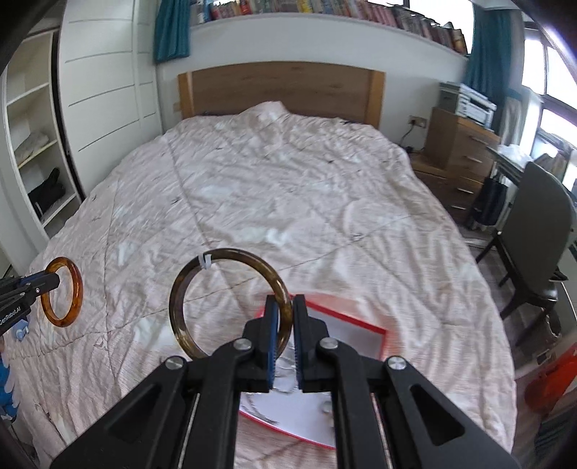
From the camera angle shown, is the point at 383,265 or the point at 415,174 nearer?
the point at 383,265

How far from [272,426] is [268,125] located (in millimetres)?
1230

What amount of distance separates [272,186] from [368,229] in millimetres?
333

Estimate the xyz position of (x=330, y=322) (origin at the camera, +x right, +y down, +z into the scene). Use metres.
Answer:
(0.076, 0.134, 0.353)

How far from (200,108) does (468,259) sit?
1.89m

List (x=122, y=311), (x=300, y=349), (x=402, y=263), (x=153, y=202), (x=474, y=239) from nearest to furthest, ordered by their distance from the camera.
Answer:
(x=300, y=349) → (x=122, y=311) → (x=402, y=263) → (x=153, y=202) → (x=474, y=239)

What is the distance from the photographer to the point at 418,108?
126.4cm

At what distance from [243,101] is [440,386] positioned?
181.1cm

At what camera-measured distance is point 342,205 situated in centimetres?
62.8

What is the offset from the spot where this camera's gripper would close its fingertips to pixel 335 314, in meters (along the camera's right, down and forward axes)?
(0.079, 0.080, 0.213)

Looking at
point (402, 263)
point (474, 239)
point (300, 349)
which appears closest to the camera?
point (300, 349)

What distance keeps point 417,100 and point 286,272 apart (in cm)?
173.1

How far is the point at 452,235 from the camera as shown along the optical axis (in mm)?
506

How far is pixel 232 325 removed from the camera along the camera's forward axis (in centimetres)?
34.8

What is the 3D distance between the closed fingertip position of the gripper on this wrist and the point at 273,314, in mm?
29

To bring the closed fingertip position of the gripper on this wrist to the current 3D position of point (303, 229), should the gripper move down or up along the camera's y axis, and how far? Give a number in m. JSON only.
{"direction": "up", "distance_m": 0.068}

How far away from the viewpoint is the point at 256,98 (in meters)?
1.36

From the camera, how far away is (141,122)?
127.0cm

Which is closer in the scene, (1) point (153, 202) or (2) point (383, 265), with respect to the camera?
(2) point (383, 265)

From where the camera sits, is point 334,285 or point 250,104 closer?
point 334,285

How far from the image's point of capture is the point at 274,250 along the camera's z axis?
1.568ft

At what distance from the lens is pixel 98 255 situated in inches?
17.92

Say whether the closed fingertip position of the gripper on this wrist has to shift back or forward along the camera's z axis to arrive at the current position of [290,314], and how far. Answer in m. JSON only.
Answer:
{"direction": "back", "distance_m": 0.018}

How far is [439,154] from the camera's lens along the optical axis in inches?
49.37

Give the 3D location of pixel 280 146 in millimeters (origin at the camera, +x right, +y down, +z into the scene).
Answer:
(-23, -446, 960)

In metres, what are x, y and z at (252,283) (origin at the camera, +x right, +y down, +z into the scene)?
(-0.063, 0.076, 0.412)

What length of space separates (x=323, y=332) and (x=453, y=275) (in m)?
0.49
